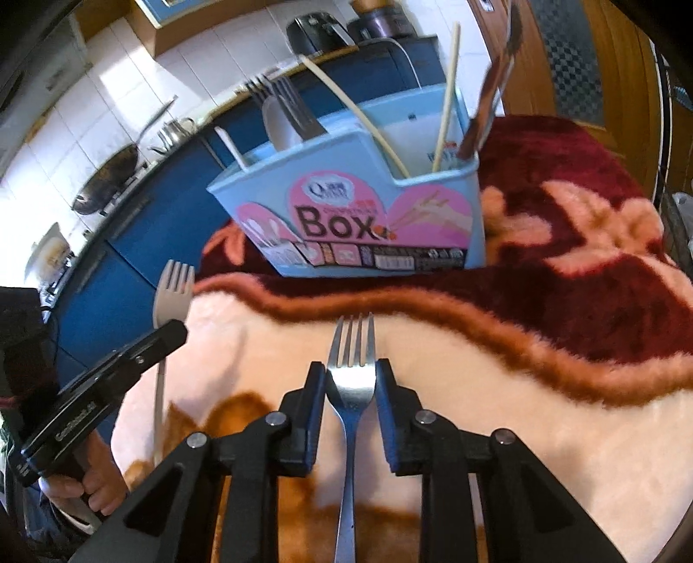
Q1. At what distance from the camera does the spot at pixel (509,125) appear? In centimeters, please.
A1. Looks like 25.4cm.

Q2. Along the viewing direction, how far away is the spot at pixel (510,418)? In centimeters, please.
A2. Looks like 9.7cm.

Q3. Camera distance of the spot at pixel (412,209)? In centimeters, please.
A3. I'd estimate 13.7cm.

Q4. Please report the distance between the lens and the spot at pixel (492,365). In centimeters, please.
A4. Maybe 11.6cm.

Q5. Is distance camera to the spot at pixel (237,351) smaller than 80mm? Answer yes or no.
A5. no

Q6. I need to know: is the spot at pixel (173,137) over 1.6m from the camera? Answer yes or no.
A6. no

